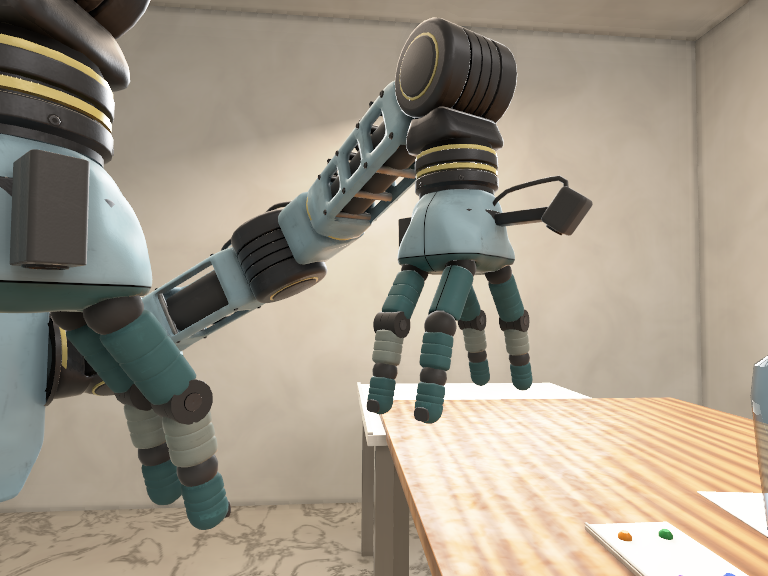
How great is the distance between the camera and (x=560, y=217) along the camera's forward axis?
28.3 cm

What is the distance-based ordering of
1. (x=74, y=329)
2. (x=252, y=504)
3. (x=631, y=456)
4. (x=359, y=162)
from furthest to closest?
(x=252, y=504) > (x=631, y=456) > (x=359, y=162) > (x=74, y=329)

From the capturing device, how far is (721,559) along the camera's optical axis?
0.59m

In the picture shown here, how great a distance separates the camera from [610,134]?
276.5 centimetres

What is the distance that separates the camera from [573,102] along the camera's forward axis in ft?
9.03

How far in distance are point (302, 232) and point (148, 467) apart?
0.31 meters

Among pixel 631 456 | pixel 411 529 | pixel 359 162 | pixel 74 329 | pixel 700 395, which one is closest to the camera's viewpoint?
pixel 74 329

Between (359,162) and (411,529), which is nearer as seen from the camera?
(359,162)

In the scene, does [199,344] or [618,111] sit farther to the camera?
[618,111]

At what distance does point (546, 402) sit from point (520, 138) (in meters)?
1.69

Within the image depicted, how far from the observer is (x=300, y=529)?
7.317ft

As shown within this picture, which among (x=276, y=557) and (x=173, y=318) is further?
(x=276, y=557)

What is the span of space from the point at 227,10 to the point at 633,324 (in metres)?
2.92

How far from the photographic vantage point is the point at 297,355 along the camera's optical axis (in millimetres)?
2546

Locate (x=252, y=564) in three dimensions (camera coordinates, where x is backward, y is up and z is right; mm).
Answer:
(-1924, -1140, -542)

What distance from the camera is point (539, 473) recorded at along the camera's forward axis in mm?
920

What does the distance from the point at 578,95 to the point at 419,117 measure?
2.86 metres

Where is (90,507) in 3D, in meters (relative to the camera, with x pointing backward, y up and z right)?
(-2.418, -1.138, -1.521)

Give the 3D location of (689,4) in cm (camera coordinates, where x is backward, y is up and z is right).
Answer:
(-250.0, 151.9, 163.7)

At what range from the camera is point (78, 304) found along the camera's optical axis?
0.515ft

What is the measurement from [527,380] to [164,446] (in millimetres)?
261

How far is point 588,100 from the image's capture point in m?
2.76

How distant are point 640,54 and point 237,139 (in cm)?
243.0
